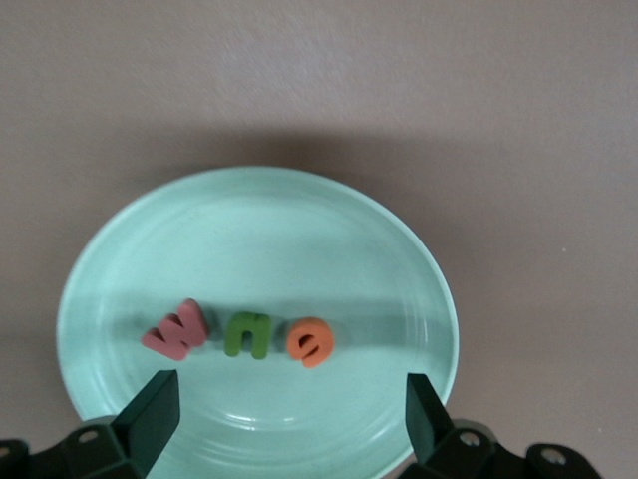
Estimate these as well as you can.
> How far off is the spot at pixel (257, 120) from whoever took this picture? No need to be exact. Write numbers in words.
One hundred eighty-five millimetres.
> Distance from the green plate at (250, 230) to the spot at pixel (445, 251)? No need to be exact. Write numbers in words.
One hundred four millimetres.
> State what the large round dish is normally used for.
It is normally used for serving or holding food.
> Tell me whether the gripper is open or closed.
The gripper is open, with its two fingers spread wide apart.
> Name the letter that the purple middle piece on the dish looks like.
The middle piece is green, not purple; it looks like an "n".
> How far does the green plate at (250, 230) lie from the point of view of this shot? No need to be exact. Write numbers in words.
One hundred ninety-four millimetres.
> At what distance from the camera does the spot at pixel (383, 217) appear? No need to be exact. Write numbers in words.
One hundred seventy-six millimetres.
